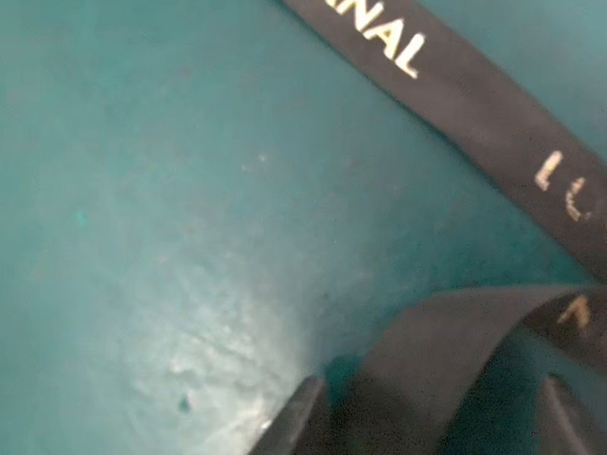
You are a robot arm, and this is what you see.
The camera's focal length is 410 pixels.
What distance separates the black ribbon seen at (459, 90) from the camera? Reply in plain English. The black ribbon seen at (459, 90) has a depth from the camera of 10.3 cm.
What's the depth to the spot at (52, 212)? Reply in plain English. The spot at (52, 212) appears at a camera distance of 12.7 cm.
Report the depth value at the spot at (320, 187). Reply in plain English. Relative to the camera, the spot at (320, 187) sits at a depth of 11.3 cm.
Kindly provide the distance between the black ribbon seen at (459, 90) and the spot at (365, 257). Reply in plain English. The segment joining the black ribbon seen at (459, 90) and the spot at (365, 257) has a length of 4.9 cm.
